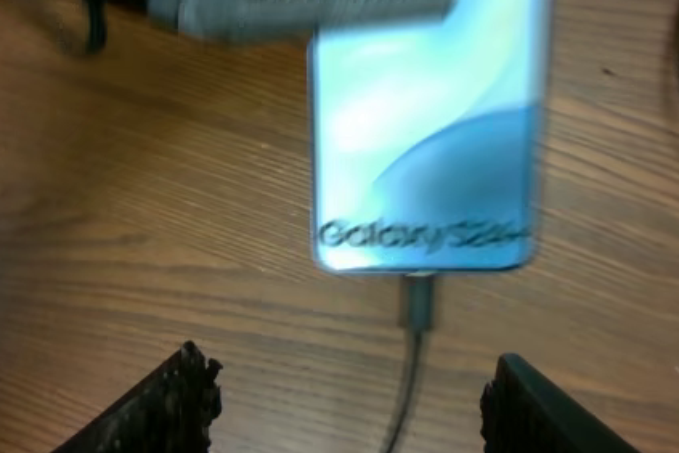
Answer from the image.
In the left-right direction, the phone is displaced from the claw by 0.8 inches right.
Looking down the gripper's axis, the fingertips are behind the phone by 3.9 inches.
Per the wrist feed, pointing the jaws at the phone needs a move up.
